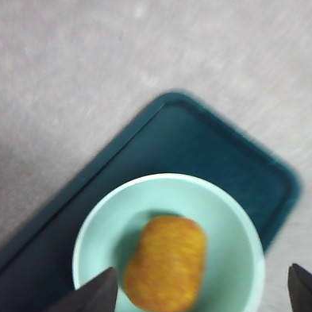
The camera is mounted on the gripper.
1. How far past the fingertips, in the pointing direction, is the bowl at (242,276) (mm)? Leave out the unit.
113
2. To get my fingers lined up with the bowl at (242,276), which way and how far do I move sideways (mm)? Leave out the unit. Positive means left.
-26
3. tell me up or down in the wrist image to point at the bowl at (242,276)
down
